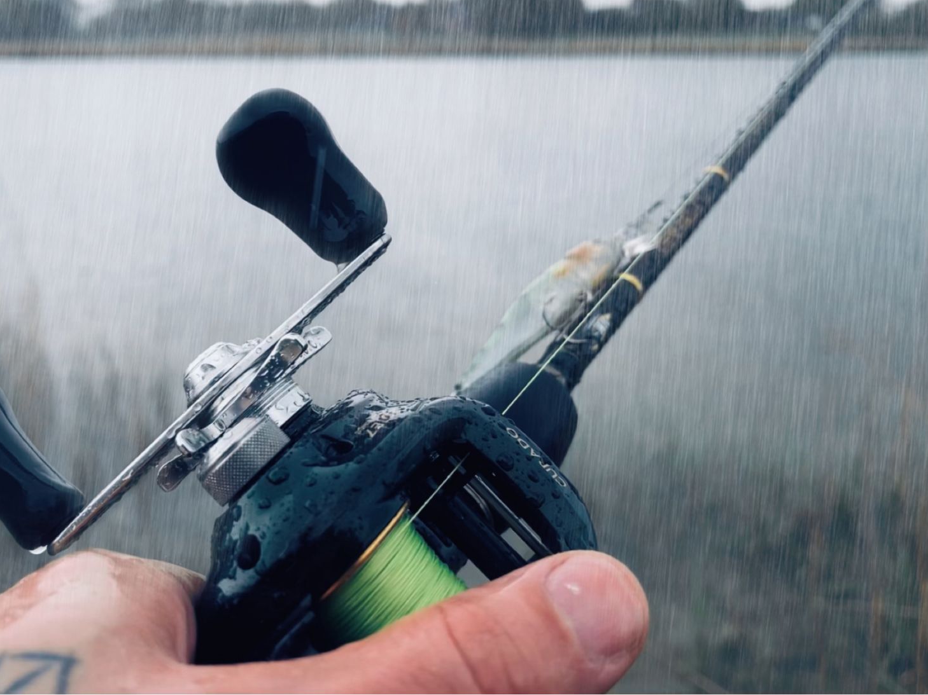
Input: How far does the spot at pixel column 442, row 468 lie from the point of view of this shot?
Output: ~28.5 centimetres
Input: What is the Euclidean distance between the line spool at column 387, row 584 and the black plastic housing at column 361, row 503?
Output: ~2.2 centimetres
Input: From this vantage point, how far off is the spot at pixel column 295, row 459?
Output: ~27.7 centimetres
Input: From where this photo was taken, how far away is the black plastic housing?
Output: ~27.1 centimetres
